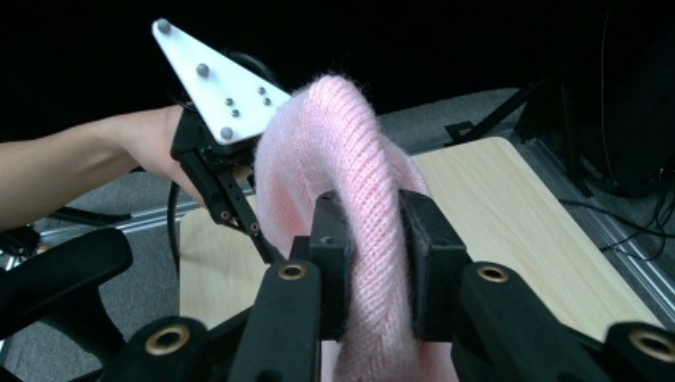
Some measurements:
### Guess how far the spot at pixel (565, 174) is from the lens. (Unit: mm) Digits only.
1416

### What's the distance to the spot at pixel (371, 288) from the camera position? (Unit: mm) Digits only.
80

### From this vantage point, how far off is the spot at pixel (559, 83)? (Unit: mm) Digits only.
1322

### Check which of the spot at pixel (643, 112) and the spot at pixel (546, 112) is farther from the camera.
spot at pixel (546, 112)

